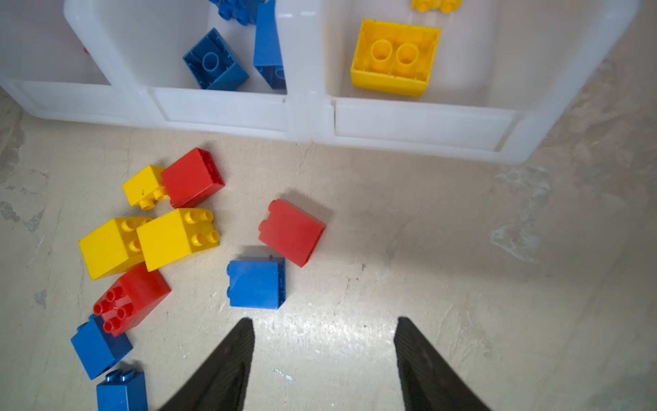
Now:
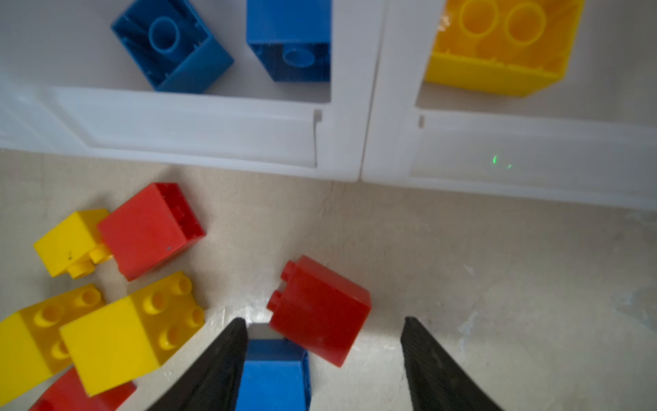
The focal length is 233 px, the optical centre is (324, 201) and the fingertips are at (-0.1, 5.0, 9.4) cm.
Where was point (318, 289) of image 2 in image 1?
[290, 216]
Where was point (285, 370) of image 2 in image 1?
[266, 268]
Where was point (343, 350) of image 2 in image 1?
[305, 256]
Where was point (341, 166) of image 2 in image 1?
[299, 131]
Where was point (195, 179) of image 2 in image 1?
[221, 149]
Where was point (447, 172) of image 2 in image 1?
[356, 133]
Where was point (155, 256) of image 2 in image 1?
[193, 193]
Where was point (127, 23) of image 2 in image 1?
[191, 55]
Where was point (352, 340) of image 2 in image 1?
[312, 250]
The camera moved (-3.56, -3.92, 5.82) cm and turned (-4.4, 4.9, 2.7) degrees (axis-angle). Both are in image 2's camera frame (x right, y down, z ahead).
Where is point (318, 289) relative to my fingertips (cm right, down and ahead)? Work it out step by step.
Same point in image 1: (290, 216)
Lens distortion: small
With the camera's turn undone = (290, 216) rotated by (4.4, -4.9, -2.7) degrees = (270, 200)
Parallax in y = 200 - 289 = -89 px
Pixels from centre = 200 - 201 = -1 px
Depth = (focal length * move down - pixels from centre * move ahead) / parallax = (233 * (-3.92) - (-1) * 5.82) / (-89) = (-913.36 - (-5.82)) / (-89) = -907.54 / (-89) = 10.2 cm
Right of the camera ~ -0.3 cm
Down from the camera ~ 3.6 cm
Offset = (right, down, depth) - fingertips = (-0.3, 3.6, 10.2) - (-0.1, 5.0, 9.4) = (-0.2, -1.4, 0.8) cm
Between the fingers? maybe
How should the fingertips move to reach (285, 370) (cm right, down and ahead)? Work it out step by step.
Same point in image 1: (266, 268)
Lens distortion: small
With the camera's turn undone = (266, 268) rotated by (4.4, -4.9, -2.7) degrees = (249, 254)
Parallax in y = 254 - 370 = -116 px
Pixels from centre = 254 - 201 = 53 px
Depth = (focal length * move down - pixels from centre * move ahead) / parallax = (233 * (-3.92) - 53 * 5.82) / (-116) = (-913.36 - 308.46) / (-116) = -1221.82 / (-116) = 10.5 cm
Right of the camera ~ -1.8 cm
Down from the camera ~ 7.1 cm
Offset = (right, down, depth) - fingertips = (-1.8, 7.1, 10.5) - (-0.1, 5.0, 9.4) = (-1.7, 2.1, 1.1) cm
Between the fingers? no
